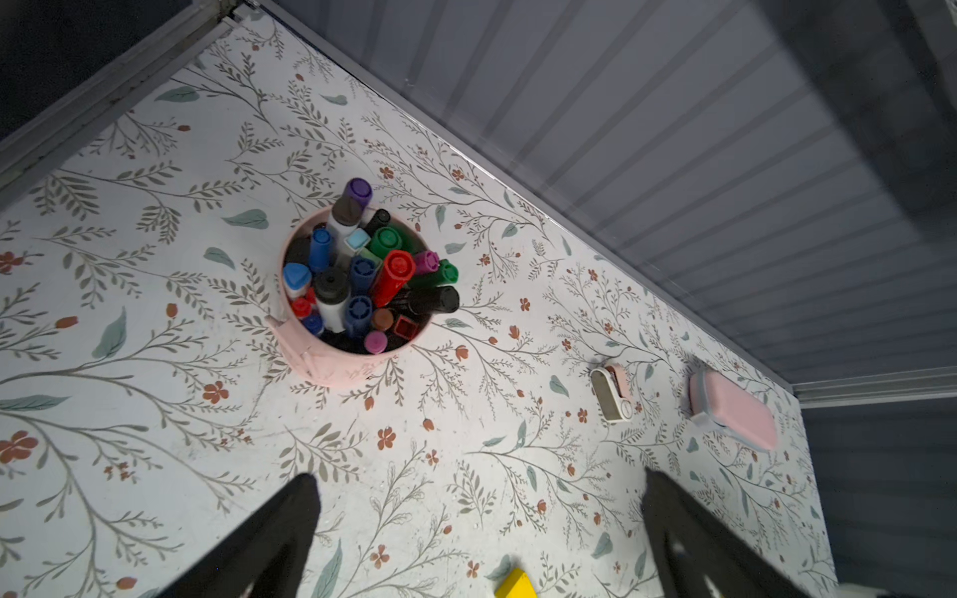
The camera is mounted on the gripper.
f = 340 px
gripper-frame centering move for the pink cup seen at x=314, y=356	9.5 cm left / 2.8 cm down
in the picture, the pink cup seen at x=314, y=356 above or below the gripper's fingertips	above
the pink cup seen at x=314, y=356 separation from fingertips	13.9 cm
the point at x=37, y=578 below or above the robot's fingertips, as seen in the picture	below
